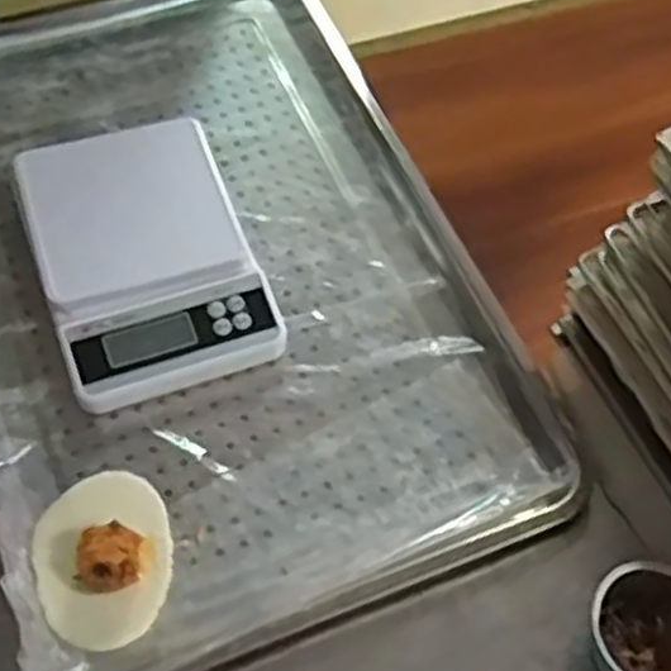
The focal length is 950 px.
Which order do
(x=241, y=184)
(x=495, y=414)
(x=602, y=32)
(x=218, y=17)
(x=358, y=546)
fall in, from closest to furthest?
(x=358, y=546), (x=495, y=414), (x=241, y=184), (x=218, y=17), (x=602, y=32)

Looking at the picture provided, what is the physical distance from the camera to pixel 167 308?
68.0 cm

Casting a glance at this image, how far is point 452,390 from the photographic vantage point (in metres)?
0.688

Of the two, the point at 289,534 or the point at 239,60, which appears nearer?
the point at 289,534

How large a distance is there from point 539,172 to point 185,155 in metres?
0.531

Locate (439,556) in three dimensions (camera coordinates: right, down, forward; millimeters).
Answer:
(67, 142, 604)

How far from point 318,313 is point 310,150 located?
165mm

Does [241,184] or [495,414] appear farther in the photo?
[241,184]

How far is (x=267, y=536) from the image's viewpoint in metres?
0.623

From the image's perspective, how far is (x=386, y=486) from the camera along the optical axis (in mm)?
648

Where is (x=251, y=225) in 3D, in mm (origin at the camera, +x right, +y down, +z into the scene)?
(-67, -87, 758)

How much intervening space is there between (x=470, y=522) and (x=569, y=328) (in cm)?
16.8

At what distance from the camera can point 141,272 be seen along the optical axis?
0.693m

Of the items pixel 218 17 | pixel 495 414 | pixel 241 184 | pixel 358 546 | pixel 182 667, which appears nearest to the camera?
pixel 182 667

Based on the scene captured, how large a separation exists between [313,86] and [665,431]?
42.9 centimetres

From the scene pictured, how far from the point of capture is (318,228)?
765 millimetres

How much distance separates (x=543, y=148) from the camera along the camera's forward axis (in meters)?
1.116

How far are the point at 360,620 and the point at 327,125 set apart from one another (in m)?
0.426

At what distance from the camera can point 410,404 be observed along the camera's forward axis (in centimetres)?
68.1

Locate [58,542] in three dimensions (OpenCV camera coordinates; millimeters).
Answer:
(-180, 134, 609)

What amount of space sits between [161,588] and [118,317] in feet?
0.639

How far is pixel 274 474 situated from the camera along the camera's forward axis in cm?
64.9
